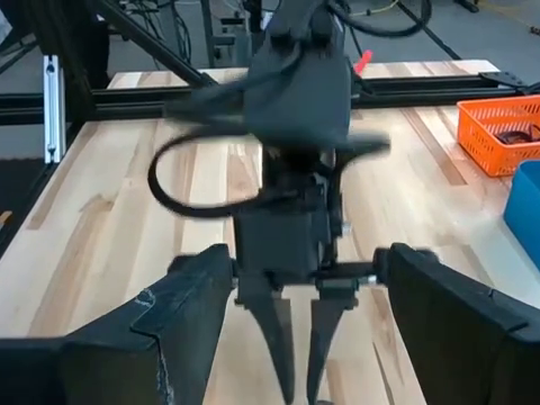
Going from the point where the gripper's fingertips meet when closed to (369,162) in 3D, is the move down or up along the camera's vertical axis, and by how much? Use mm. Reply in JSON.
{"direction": "up", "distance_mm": 72}

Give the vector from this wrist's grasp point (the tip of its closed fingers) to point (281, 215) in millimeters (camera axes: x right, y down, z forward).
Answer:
(-7, -11, 94)

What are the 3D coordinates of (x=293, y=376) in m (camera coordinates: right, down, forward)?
(0.016, 0.117, 0.246)

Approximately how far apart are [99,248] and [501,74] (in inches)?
27.66

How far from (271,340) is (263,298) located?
0.032 metres

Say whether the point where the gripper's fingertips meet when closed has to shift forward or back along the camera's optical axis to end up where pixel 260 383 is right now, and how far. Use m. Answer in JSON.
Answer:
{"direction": "forward", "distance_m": 0.176}

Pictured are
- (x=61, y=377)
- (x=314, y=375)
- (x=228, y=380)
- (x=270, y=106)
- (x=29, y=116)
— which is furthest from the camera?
(x=29, y=116)

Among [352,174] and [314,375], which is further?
[352,174]

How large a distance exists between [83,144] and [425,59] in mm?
2940

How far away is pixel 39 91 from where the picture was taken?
61.8 centimetres

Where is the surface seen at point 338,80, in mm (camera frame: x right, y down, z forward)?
(36, -65, 193)

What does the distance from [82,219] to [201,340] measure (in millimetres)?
398

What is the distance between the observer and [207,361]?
8.4cm

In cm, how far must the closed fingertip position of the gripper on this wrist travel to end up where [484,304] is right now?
4.9

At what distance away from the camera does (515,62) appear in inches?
107.09

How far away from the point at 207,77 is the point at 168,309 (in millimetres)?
549

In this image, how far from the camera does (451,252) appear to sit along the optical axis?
374mm

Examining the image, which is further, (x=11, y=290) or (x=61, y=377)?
(x=11, y=290)

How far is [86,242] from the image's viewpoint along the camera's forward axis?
1.302ft

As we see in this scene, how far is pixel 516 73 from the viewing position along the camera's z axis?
257.7 centimetres

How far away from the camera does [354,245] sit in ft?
1.264

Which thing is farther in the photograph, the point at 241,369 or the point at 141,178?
the point at 141,178

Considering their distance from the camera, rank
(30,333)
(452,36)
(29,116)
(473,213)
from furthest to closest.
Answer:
(452,36) → (29,116) → (473,213) → (30,333)

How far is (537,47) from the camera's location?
2.916m

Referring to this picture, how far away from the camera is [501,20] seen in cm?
343.4

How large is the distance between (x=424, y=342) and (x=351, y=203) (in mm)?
358

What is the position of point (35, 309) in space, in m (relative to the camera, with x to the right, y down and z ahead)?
(-0.214, 0.098, 0.338)
